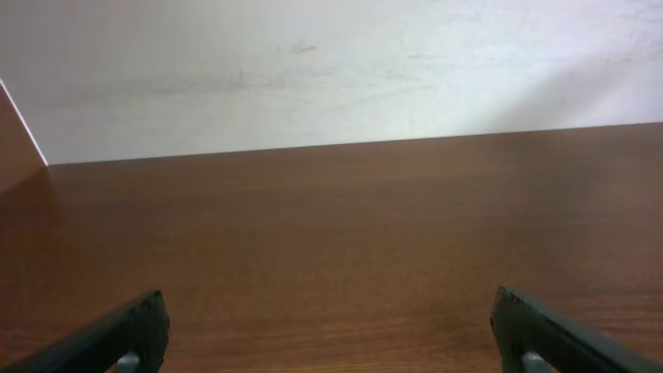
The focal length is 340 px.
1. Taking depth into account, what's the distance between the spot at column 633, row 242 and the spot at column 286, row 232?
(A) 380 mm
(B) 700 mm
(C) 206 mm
A
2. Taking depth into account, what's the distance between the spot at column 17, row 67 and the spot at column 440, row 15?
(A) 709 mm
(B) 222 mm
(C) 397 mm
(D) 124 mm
A
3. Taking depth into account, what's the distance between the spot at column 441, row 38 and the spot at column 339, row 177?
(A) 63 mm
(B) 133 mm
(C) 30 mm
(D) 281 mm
D
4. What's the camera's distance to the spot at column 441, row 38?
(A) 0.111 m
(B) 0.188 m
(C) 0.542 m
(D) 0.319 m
C
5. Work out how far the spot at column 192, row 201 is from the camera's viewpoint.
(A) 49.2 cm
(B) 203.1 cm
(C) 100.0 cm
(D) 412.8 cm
A
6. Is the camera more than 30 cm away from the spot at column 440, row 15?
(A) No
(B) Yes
B
